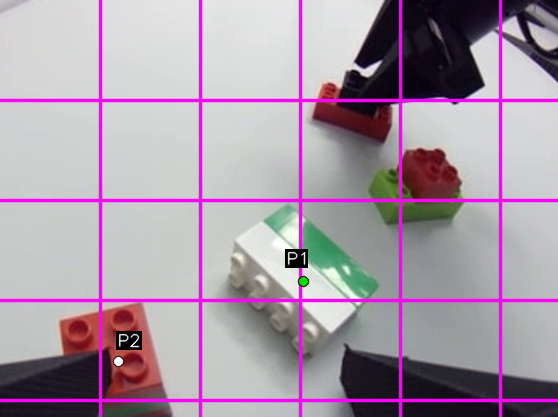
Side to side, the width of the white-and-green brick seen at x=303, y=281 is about 6.3 cm.
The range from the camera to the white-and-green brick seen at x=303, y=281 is 17.4 cm.
